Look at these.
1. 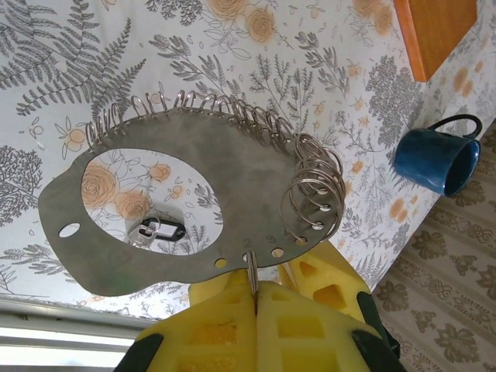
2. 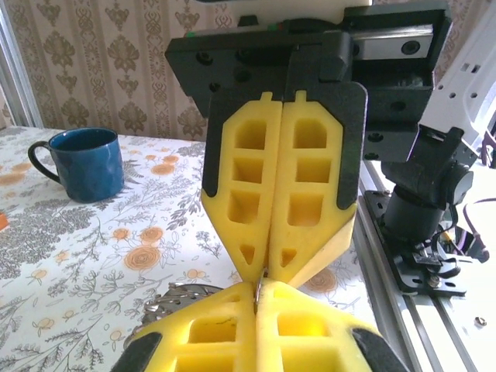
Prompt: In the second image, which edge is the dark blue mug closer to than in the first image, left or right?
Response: left

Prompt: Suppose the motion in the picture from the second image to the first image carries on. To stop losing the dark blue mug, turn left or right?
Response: right

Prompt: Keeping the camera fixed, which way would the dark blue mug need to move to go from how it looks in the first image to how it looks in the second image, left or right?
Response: left

